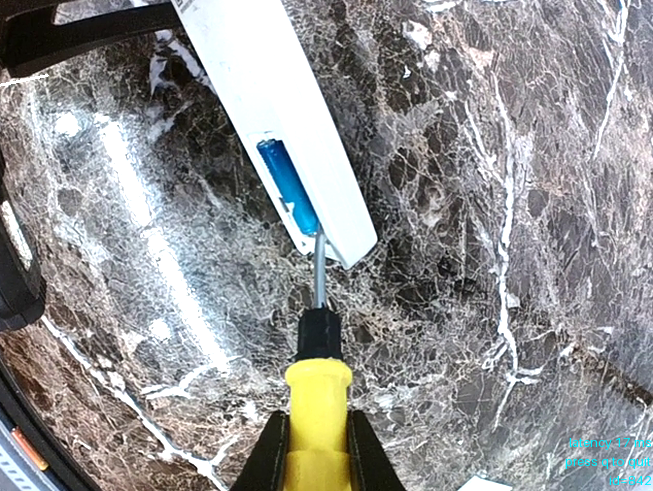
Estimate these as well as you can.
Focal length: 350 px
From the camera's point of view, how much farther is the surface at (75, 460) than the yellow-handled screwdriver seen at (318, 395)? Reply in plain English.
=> 4.3 inches.
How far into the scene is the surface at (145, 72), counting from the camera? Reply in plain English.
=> Approximately 5.7 inches.
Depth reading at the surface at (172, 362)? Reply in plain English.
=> Somewhere near 7.0 inches.
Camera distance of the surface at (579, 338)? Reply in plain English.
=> 8.0 inches, roughly.
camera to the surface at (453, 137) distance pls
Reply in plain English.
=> It's roughly 6.5 inches from the lens.
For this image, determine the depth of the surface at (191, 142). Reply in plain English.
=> I'd estimate 6.1 inches.
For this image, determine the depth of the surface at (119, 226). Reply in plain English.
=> I'd say 6.3 inches.
